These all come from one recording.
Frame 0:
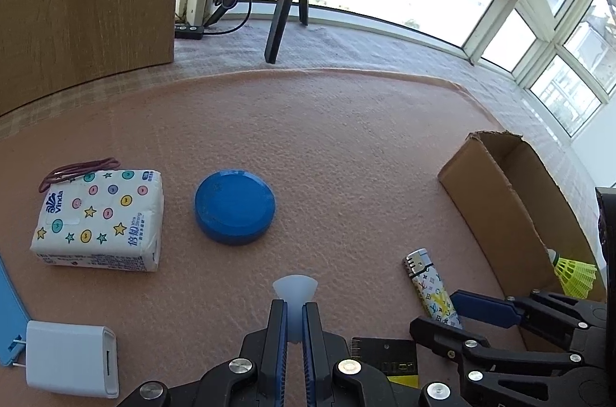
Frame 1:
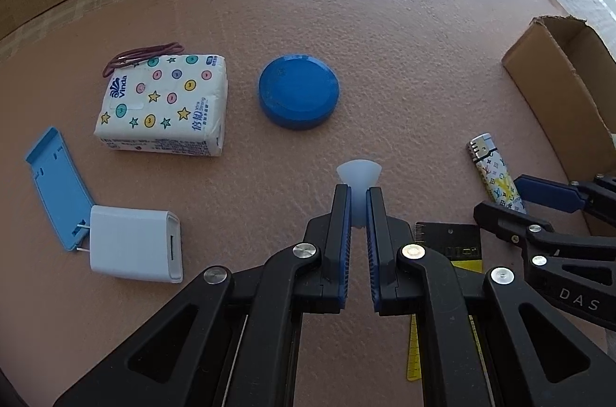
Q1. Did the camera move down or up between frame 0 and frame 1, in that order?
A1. Down.

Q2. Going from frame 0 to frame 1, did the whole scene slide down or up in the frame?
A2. Up.

